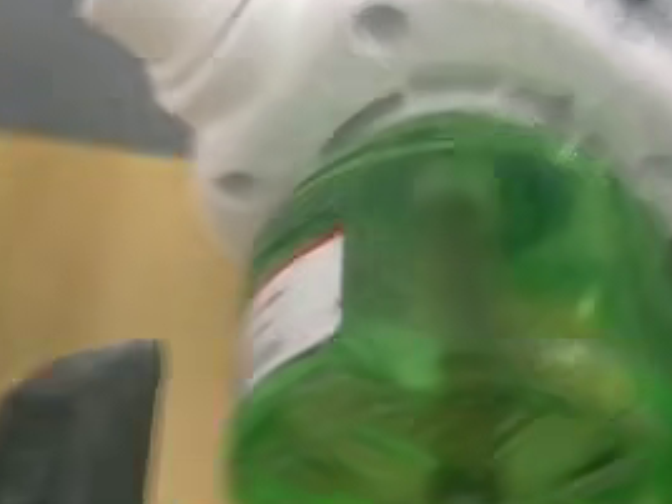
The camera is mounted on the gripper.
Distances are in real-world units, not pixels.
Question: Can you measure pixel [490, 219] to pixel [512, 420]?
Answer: Approx. 0.017 m.

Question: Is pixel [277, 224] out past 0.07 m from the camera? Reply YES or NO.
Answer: YES.

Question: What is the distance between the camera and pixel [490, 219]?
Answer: Approx. 0.082 m.

